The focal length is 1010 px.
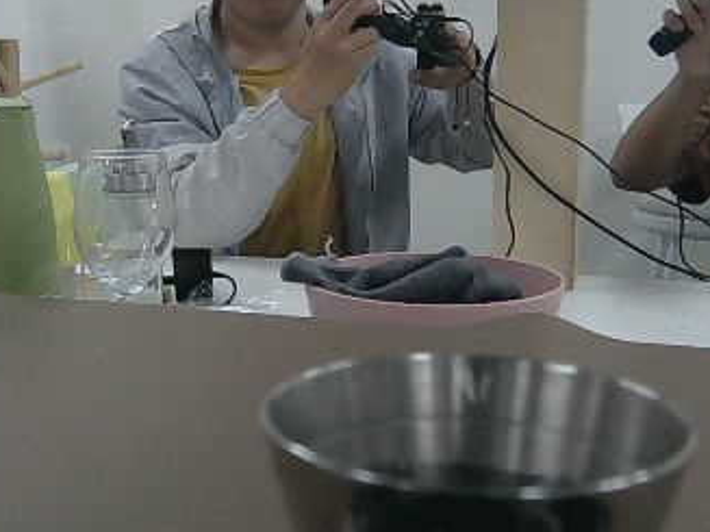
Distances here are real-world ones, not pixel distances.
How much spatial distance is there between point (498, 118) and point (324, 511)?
1085mm

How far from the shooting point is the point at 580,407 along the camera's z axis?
13.0 cm

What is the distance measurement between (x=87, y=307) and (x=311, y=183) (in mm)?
756

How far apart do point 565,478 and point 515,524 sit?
0.127ft

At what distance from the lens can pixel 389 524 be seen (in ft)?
0.316

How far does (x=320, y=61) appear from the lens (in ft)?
3.812

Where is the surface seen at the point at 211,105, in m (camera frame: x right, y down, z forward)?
(-0.196, -0.220, 1.365)

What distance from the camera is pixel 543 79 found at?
44.96 inches

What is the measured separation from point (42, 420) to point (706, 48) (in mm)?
1024

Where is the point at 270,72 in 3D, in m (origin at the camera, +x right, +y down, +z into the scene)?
(-0.116, -0.266, 1.375)

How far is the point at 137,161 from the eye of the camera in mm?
843

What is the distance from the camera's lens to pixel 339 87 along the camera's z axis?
1.184m

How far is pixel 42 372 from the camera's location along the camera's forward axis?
50.7 cm

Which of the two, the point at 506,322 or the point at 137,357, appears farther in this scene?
the point at 506,322

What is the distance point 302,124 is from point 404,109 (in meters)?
0.240

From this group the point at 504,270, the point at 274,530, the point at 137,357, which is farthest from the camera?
the point at 504,270

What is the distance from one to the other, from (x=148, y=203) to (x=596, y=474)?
734mm

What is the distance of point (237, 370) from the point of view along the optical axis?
20.28 inches

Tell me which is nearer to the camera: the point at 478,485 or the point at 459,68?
the point at 478,485

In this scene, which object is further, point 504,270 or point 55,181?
point 55,181

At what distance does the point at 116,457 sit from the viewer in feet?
1.311

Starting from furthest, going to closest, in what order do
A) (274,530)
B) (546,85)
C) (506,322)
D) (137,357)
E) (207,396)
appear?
(546,85) > (506,322) > (137,357) > (207,396) > (274,530)

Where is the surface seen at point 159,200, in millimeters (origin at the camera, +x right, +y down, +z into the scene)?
(-166, -55, 845)
